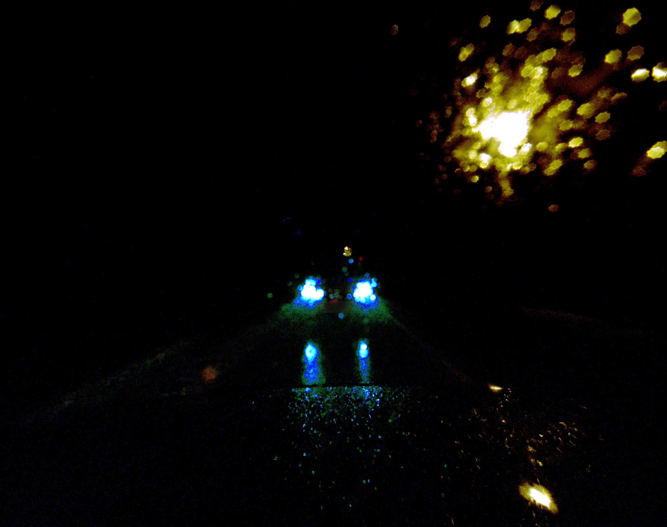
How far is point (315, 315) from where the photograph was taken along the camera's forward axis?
6046mm

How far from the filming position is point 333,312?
5.99 meters

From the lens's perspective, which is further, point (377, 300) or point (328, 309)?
point (377, 300)

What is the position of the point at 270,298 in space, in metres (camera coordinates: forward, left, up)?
(12.01, 3.32, -1.63)

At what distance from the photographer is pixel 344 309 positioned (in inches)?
234

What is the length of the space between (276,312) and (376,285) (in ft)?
38.9

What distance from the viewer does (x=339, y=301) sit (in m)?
6.14

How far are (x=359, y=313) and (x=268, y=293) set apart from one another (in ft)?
28.8

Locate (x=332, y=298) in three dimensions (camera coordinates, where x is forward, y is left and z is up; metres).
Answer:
(6.00, 0.05, -0.82)

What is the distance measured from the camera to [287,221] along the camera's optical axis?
41.8 metres

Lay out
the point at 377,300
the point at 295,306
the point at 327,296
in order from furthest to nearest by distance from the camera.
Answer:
1. the point at 377,300
2. the point at 295,306
3. the point at 327,296

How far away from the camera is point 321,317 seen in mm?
5967

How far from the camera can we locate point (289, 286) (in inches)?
703

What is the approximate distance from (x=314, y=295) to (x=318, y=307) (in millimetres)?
389

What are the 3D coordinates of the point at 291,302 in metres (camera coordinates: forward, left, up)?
(10.71, 1.97, -1.65)

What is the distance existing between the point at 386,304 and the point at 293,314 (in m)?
3.94

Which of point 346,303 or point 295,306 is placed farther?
point 295,306

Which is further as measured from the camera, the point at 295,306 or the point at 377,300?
the point at 377,300

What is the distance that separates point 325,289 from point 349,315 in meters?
0.97

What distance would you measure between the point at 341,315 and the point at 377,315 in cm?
189

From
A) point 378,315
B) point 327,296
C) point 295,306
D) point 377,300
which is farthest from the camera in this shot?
point 377,300

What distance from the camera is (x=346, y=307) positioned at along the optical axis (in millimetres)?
5975

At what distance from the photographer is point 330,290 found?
20.6 ft
